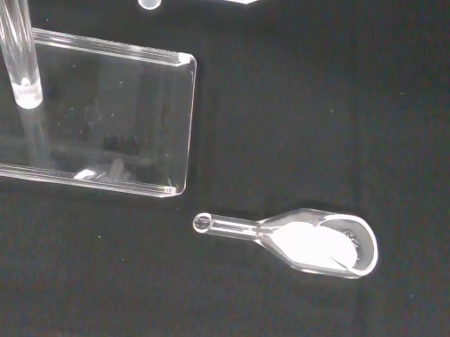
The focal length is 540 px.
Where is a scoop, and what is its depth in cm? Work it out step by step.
Pixel: (322, 242)
Edge pixels: (193, 223), (378, 250)
Size in pixels = √((378 − 193)² + (250 − 223)²) = 187 px
Real size ≈ 10.8 cm
Depth = focal length × real size ÷ size in pixels = 540 × 10.8 ÷ 187 = 31.2 cm
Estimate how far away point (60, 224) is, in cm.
30.3
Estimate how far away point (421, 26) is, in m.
0.395
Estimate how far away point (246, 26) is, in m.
0.371
